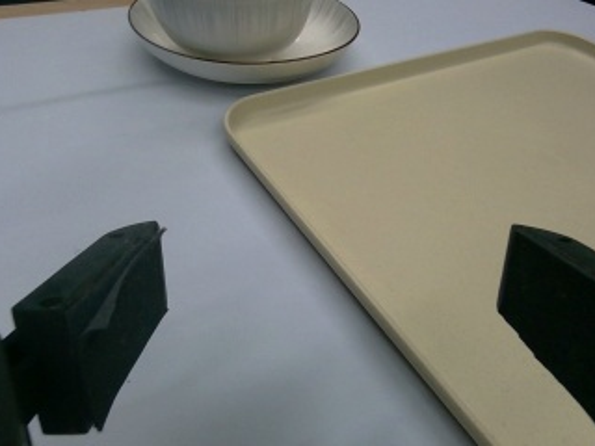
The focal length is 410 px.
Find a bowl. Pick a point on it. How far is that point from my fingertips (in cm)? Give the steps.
Where the fingertips would meet: pixel (328, 250), depth ~ 11.4 cm
Bowl: pixel (225, 28), depth ~ 24.7 cm
Ahead = object depth - fingertip depth = 24.7 - 11.4 = 13.3 cm
Right of the fingertips ~ -5.1 cm
Down from the fingertips ~ -12.7 cm
Total distance = sqrt(ahead**2 + right**2 + down**2) = sqrt(13.3**2 + (-5.1)**2 + (-12.7)**2) = 19.1 cm
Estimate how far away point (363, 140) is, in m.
0.265
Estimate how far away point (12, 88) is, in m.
0.278
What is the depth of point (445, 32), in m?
0.415
